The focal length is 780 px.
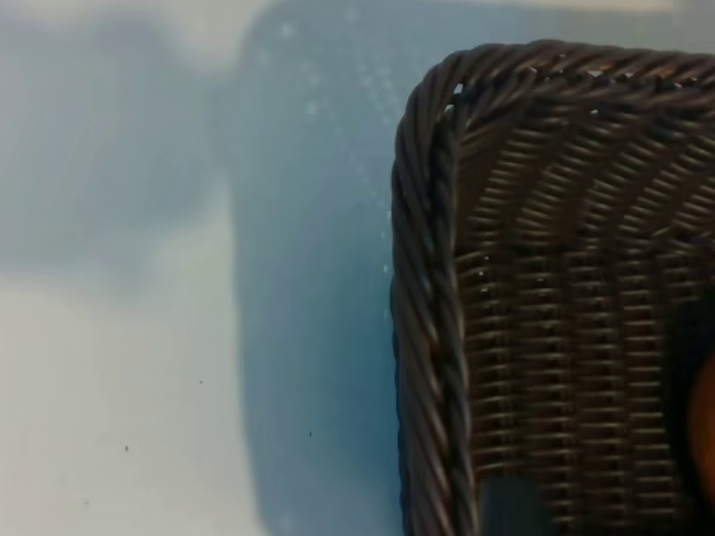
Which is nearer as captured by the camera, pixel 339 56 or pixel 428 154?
pixel 428 154

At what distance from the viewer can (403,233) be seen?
22.2 cm

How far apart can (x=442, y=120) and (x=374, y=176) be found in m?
0.102

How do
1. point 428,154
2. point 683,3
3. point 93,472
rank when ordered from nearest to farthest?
point 428,154, point 93,472, point 683,3

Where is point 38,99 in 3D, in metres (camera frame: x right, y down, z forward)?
(-0.113, -0.060, 0.285)

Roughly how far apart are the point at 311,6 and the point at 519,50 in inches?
5.01

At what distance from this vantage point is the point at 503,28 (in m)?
0.351

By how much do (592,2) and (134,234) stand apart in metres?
0.236

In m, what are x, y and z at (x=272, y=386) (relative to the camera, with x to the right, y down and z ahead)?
(-0.032, 0.044, 0.294)

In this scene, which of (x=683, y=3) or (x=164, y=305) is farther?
(x=683, y=3)

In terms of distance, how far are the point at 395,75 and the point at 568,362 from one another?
0.454 ft

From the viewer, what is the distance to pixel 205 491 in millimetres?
281

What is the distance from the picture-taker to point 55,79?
0.288 meters

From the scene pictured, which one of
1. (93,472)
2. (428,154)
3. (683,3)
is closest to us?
(428,154)

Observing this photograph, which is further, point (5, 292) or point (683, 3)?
point (683, 3)

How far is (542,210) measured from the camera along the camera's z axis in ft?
0.962

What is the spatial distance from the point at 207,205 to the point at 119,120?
0.044 metres

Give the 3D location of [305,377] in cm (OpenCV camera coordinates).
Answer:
(-1.9, 4.1, 29.9)

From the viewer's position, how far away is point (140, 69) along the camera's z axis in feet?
0.979

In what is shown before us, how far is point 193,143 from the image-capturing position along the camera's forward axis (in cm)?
30.0

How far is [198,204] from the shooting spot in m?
0.297

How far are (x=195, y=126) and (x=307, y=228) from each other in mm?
57

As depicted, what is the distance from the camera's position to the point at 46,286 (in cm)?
27.6
